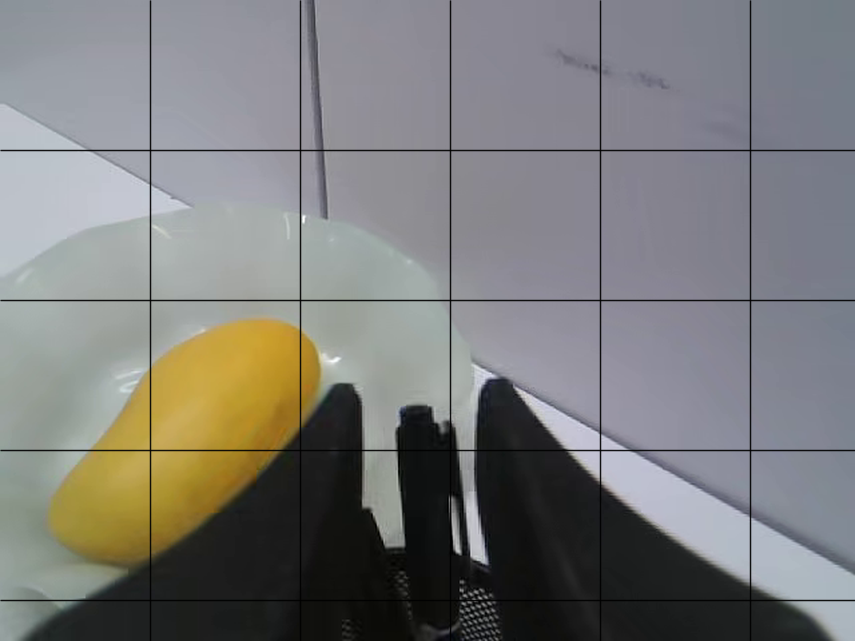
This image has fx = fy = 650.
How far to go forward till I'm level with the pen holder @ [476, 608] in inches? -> 2.1 in.
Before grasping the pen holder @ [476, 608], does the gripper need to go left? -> Nope.
